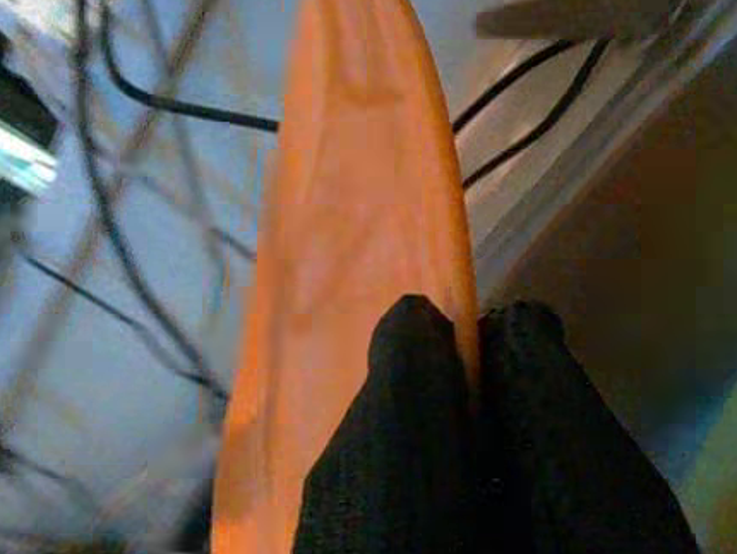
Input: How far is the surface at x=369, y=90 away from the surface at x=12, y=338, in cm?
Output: 47.8 centimeters or so.
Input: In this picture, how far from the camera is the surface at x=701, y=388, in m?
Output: Around 0.370 meters.
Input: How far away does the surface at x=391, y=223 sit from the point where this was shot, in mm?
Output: That's 154 millimeters.
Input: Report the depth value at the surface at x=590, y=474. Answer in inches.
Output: It's roughly 2.5 inches from the lens.
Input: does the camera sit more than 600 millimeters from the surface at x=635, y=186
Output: No
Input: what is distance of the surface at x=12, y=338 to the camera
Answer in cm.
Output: It's 54.6 centimeters away.
